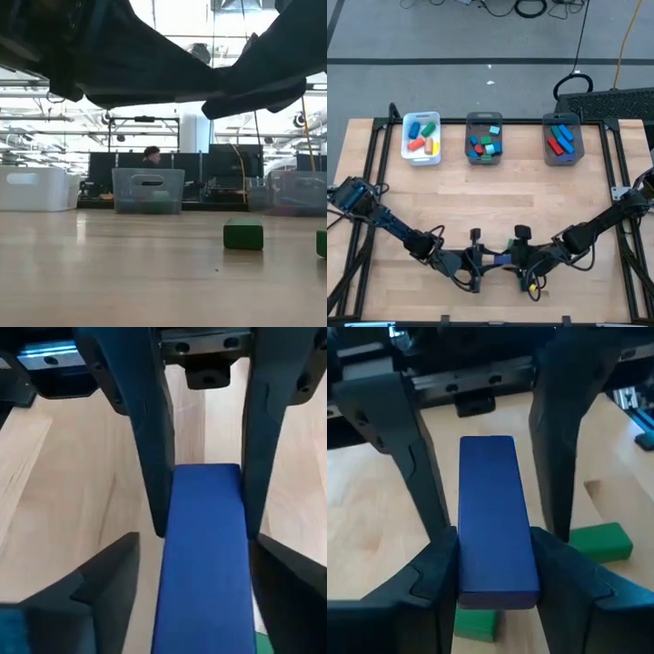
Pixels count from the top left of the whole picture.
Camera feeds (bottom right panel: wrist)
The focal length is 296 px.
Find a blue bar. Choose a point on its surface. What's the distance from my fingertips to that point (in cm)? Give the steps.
Where the fingertips would meet: pixel (490, 545), depth ≈ 11.0 cm
Blue bar: pixel (497, 521), depth ≈ 10.0 cm
Ahead = object depth - fingertip depth = 10.0 - 11.0 = -1.0 cm
Right of the fingertips ≈ 0.1 cm
Down from the fingertips ≈ -1.0 cm
Total distance = sqrt(ahead^2 + right^2 + down^2) = sqrt((-1.0)^2 + 0.1^2 + (-1.0)^2) = 1.4 cm
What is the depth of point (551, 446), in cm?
11.3
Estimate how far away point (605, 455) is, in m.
0.30
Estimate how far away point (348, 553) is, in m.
0.26
